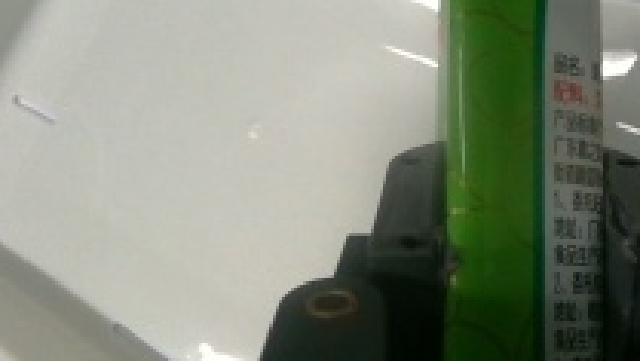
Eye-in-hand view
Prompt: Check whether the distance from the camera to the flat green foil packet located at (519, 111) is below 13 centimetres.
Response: yes

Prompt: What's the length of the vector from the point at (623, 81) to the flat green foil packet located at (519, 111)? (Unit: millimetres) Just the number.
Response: 134

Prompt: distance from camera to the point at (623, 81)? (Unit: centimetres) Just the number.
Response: 19.0

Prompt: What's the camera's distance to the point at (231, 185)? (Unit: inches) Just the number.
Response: 10.1

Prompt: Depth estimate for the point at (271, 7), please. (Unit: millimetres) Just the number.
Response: 270

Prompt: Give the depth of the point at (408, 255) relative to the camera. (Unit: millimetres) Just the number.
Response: 79

